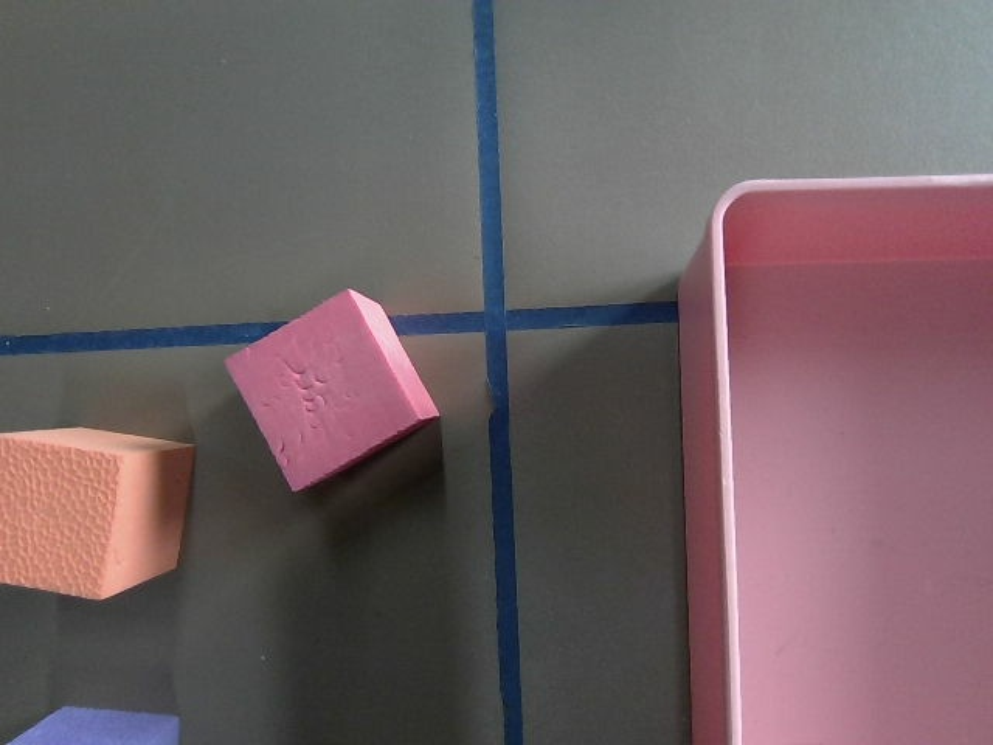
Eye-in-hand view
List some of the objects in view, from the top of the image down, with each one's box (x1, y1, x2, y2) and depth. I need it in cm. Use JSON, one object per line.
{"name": "pink plastic bin", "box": [680, 175, 993, 745], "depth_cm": 33.1}
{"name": "pink foam cube", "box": [227, 290, 439, 490], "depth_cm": 28.9}
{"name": "orange foam block", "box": [0, 428, 194, 599], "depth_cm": 29.1}

